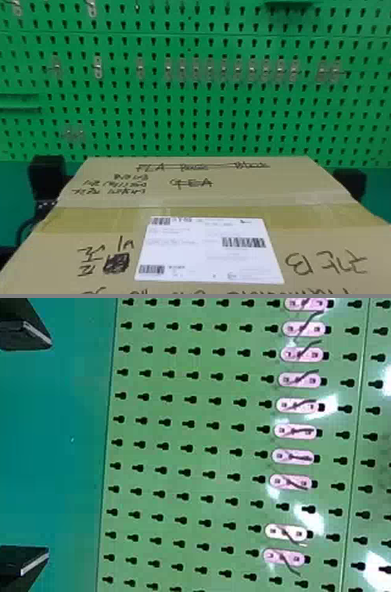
* **nearer item, pixel column 73, row 441 vs pixel column 371, row 455:** pixel column 73, row 441
* **depth at pixel column 245, row 557 (m):** 0.659
* **pixel column 200, row 564 camera range (m):** 0.665
* **estimated 3D distance, pixel column 198, row 374 to pixel column 371, row 455 (m):** 0.453
* **sensor-to-pixel column 198, row 374 distance (m):** 0.672
* **pixel column 170, row 404 camera range (m):** 0.667
* **distance from camera to pixel column 224, row 440 (m):** 0.660
